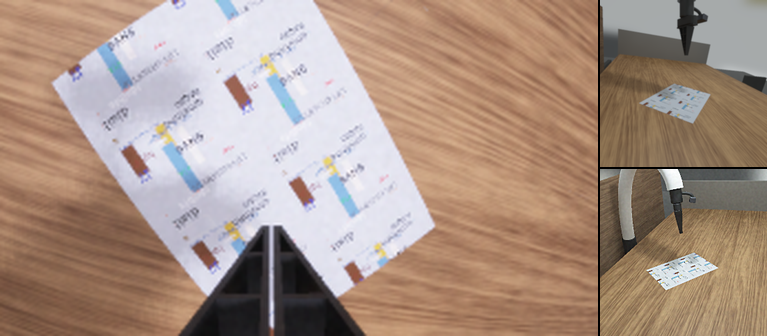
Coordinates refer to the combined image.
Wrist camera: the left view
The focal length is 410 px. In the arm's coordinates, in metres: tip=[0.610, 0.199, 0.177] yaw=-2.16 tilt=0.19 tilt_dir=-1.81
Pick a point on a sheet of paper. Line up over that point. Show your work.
Sheet of paper: at (248, 129)
Going straight down, the gripper lands at: (231, 152)
Error right in the picture: about 0.014 m
Error up in the picture: about 0.018 m
Picture right, in the arm's axes = (cos(yaw), sin(yaw)) = (cos(-2.16), sin(-2.16)) = (-0.556, -0.831)
Picture up, in the arm's axes = (-sin(yaw), cos(yaw)) = (0.831, -0.556)
Move = error right * picture right + error up * picture up = 0.014 * (-0.556, -0.831) + 0.018 * (0.831, -0.556) = (0.007, -0.022) m
Target = tip + move = (0.610, 0.199) + (0.007, -0.022) = (0.617, 0.177) m
Distance to move = sqrt(0.007^2 + (-0.022)^2) = 0.023 m
Lined up already (within 0.02 m)? 0.023 >= 0.02, so no
